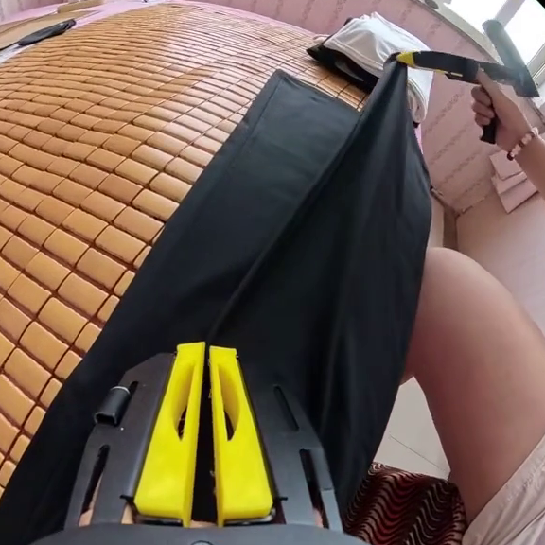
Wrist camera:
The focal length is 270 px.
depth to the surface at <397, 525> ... 353 millimeters
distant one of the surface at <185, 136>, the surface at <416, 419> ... the surface at <416, 419>
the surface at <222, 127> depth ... 379 millimeters
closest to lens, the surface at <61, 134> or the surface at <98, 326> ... the surface at <98, 326>
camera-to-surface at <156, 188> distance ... 292 millimeters
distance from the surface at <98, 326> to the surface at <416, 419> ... 1452 millimeters
